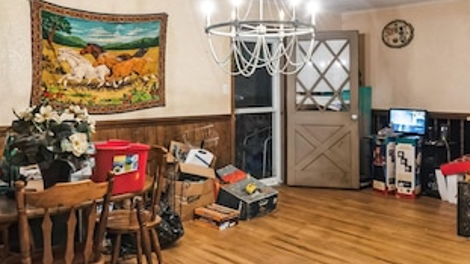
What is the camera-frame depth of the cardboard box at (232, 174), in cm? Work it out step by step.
Opposite edges: (220, 181), (246, 172)
Physical size parallel to the image plane ≈ 30.9 cm
Size in pixels = √((246 − 220)² + (181 − 172)²) = 28 px
Focal length ≈ 480 px
Distance = focal length × physical size / size in pixels = 480 × 30.9 / 28 = 529.7 cm
